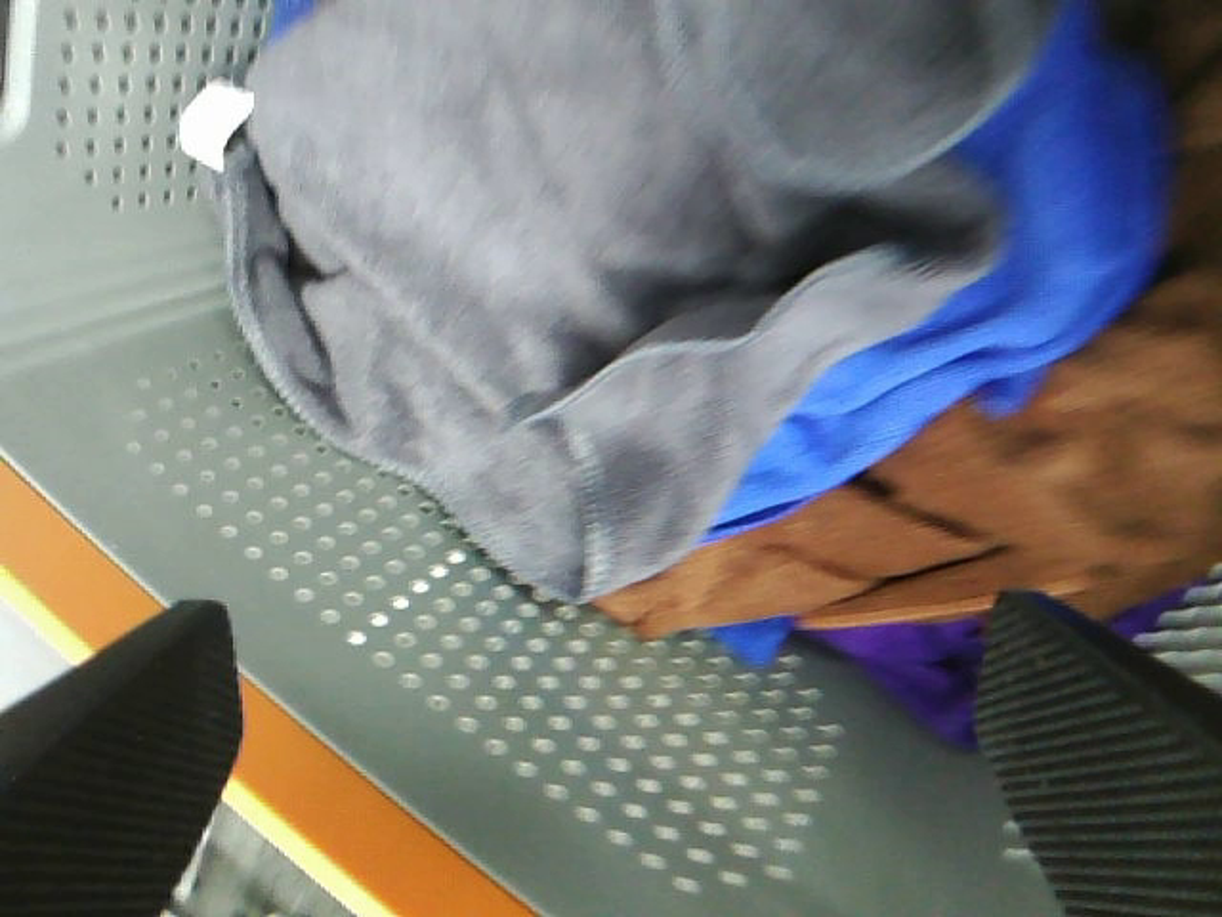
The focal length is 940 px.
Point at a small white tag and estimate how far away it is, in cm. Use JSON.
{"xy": [216, 125], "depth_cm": 30.2}
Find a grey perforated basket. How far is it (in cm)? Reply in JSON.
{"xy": [384, 633], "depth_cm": 27.6}
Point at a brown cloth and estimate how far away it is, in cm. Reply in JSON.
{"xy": [993, 497], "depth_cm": 24.8}
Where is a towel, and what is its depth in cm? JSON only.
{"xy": [575, 251], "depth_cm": 26.3}
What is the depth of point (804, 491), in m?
0.283
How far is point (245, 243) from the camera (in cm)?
30.3
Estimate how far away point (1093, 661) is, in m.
0.098
